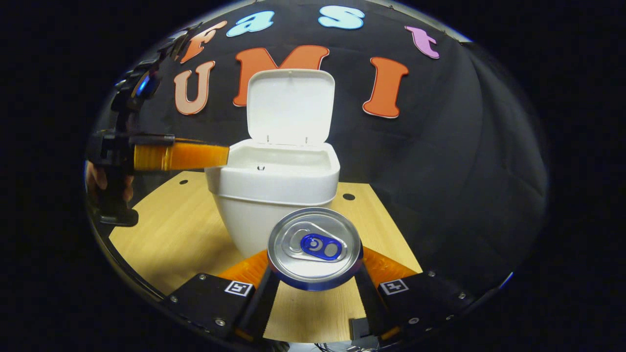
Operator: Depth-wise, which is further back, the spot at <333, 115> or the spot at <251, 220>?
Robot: the spot at <333, 115>
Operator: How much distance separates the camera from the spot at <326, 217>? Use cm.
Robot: 10.5 centimetres
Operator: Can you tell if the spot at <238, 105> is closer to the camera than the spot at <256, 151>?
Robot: nope
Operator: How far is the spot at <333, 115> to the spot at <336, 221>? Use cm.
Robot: 49.3 centimetres
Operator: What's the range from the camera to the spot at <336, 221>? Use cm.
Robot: 10.3 centimetres
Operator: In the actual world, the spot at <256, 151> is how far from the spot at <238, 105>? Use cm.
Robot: 31.7 centimetres
